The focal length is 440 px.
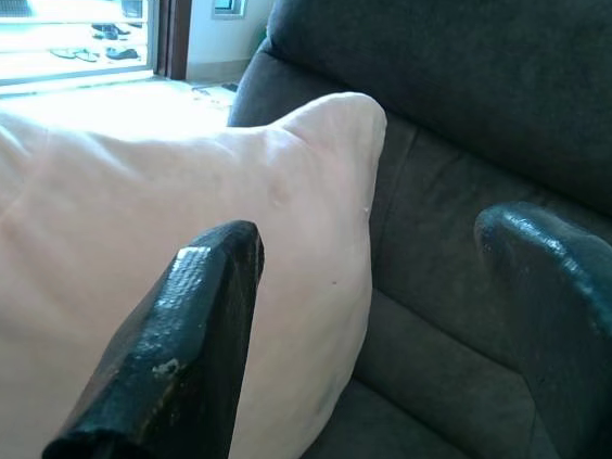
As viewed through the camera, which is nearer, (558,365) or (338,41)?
(558,365)

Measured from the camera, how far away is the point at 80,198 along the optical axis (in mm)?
210

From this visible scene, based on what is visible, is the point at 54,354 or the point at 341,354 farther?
the point at 341,354

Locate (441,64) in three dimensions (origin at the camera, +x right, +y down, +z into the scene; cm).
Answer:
(14.7, -17.9, 47.1)

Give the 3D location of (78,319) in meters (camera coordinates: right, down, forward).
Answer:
(-0.104, 0.041, 0.198)

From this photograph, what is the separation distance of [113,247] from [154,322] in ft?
0.548

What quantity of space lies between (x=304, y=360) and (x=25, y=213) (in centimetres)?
21.7

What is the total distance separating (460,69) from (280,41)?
24.8 centimetres

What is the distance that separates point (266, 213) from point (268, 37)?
416 mm

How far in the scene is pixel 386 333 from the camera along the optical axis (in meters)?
0.539

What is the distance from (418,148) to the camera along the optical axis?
51.6 centimetres

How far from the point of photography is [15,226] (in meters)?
0.187

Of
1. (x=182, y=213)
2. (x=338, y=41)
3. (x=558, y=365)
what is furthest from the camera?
(x=338, y=41)

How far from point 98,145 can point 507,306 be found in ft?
0.704

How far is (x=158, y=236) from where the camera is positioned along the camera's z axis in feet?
0.749

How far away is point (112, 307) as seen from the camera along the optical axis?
8.18 inches

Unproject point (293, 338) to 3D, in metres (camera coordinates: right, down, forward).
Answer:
(-0.009, 0.077, 0.311)

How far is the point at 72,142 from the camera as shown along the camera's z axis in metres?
0.221

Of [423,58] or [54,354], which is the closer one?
[54,354]

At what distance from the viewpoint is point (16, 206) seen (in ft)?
0.623

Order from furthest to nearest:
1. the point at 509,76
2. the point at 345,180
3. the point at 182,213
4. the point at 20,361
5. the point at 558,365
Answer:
the point at 509,76 → the point at 345,180 → the point at 182,213 → the point at 20,361 → the point at 558,365

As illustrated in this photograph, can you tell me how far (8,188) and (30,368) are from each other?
80 millimetres

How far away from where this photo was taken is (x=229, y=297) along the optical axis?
0.229ft
